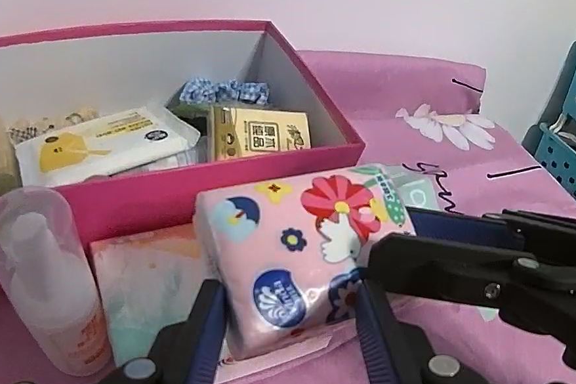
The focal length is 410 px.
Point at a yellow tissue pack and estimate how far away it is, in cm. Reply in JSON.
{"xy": [260, 132], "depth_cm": 28.2}
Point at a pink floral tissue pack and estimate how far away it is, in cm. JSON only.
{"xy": [306, 251], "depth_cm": 12.6}
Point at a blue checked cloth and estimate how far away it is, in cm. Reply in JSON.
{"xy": [221, 90], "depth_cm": 33.2}
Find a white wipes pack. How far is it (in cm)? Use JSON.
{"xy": [96, 152], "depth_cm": 24.9}
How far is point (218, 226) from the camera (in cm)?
12.3
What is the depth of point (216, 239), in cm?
12.2
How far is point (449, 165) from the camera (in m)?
0.44
